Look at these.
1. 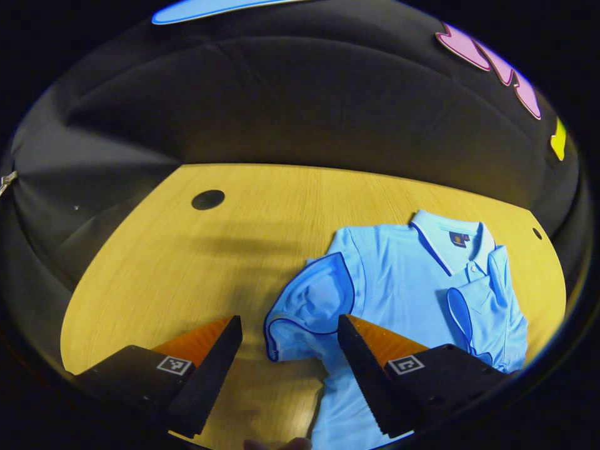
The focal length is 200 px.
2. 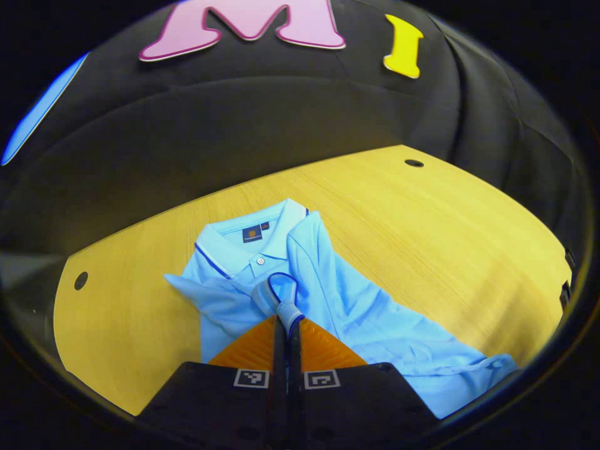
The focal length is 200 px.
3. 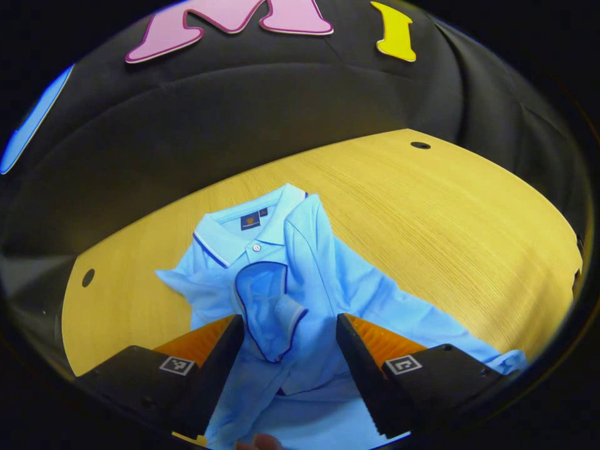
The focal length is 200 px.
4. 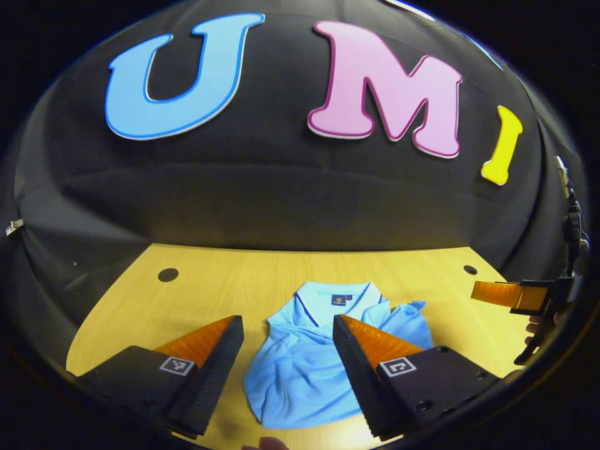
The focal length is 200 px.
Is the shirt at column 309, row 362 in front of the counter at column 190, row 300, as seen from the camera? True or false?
True.
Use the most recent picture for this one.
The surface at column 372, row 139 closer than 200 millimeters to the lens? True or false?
False.
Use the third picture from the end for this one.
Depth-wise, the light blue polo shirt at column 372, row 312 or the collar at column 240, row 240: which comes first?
The light blue polo shirt.
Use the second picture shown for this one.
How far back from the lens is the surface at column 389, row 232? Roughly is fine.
258 millimeters.
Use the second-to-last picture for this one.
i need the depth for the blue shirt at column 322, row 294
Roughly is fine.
162 millimeters.
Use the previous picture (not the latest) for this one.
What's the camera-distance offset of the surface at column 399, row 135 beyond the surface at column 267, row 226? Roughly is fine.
191 millimeters.
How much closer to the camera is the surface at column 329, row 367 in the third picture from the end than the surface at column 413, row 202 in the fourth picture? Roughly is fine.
333 millimeters.
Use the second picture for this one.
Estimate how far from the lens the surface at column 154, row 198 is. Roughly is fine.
314 millimeters.
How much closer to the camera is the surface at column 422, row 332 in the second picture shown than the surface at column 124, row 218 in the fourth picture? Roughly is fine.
239 millimeters.
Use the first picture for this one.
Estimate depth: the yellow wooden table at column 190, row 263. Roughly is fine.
189 millimeters.
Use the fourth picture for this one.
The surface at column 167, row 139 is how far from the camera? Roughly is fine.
273 millimeters.
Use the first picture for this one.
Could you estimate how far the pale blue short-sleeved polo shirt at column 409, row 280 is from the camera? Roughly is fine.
189 millimeters.
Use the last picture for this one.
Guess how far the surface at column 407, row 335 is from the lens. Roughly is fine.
265 millimeters.
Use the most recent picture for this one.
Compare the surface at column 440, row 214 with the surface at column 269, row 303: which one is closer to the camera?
The surface at column 269, row 303.
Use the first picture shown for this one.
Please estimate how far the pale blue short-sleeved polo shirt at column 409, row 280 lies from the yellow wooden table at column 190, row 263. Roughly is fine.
239 millimeters.
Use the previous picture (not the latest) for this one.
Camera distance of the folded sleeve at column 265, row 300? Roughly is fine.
162 millimeters.
